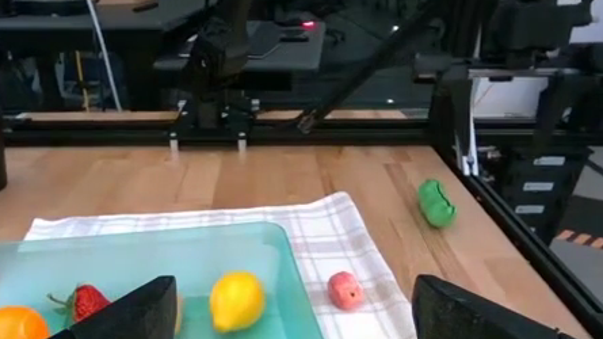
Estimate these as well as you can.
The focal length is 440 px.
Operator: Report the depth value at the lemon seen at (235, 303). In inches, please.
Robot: 13.1 in
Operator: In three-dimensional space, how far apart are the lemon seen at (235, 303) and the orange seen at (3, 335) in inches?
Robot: 6.3 in
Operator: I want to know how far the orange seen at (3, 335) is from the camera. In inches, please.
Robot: 11.4 in
